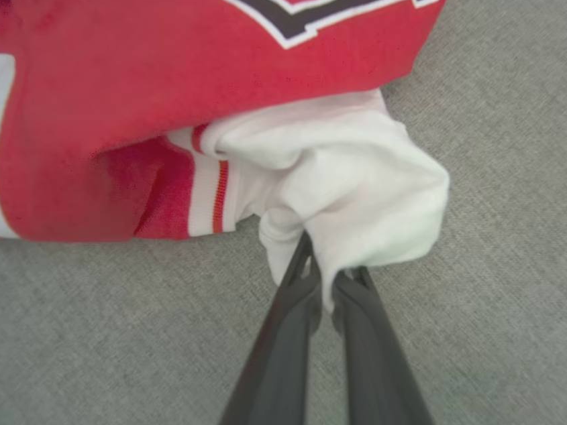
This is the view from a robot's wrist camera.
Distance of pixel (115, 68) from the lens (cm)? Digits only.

9.3

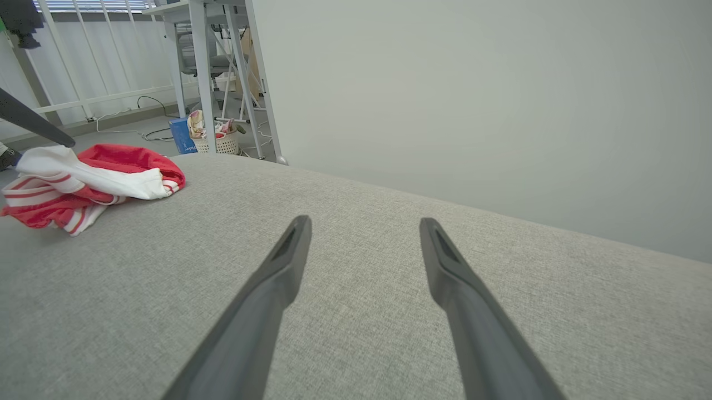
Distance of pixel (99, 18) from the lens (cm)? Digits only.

216.0

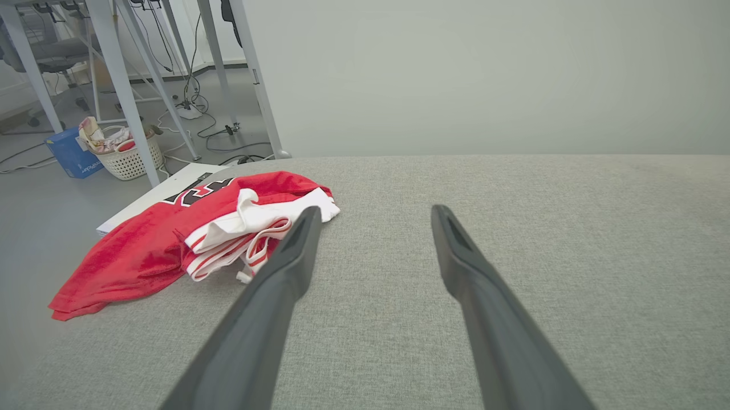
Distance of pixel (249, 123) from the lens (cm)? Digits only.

163.3

